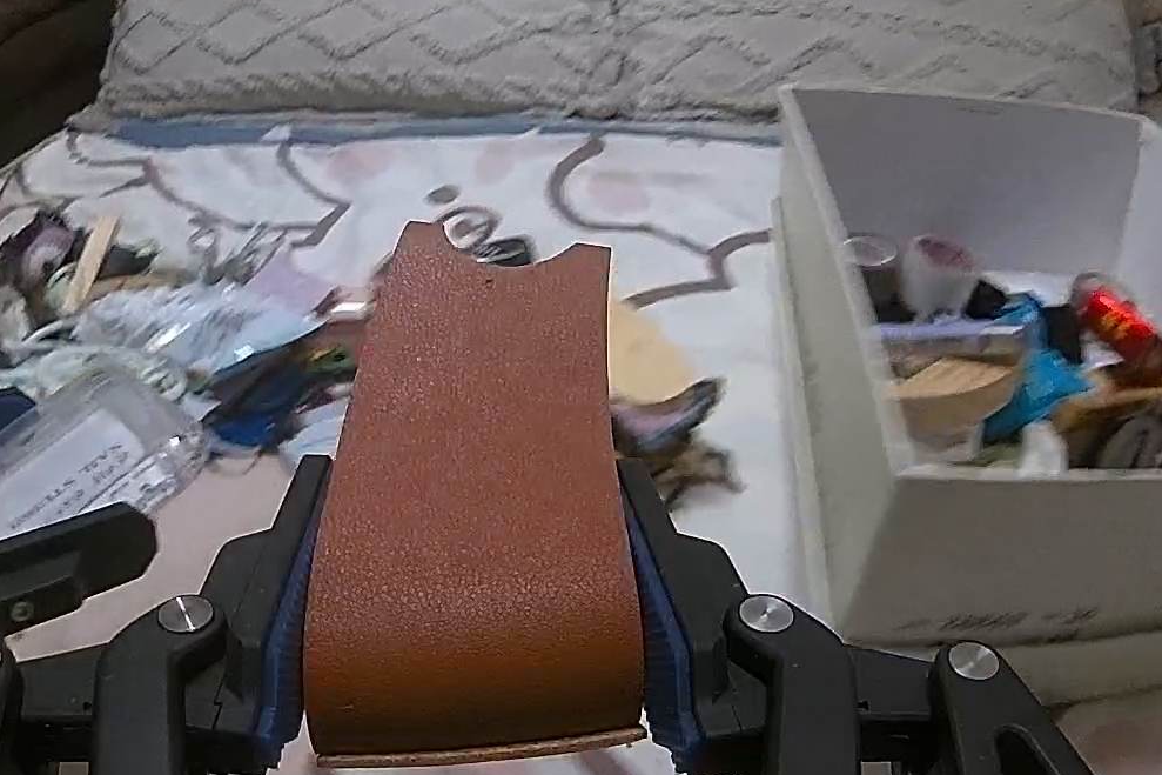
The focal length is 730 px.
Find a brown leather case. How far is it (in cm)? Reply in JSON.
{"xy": [470, 621], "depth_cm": 8.6}
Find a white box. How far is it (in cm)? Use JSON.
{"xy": [1032, 552], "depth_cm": 13.4}
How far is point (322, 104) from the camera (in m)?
0.79
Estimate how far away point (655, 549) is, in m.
0.09
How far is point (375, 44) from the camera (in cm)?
77.3
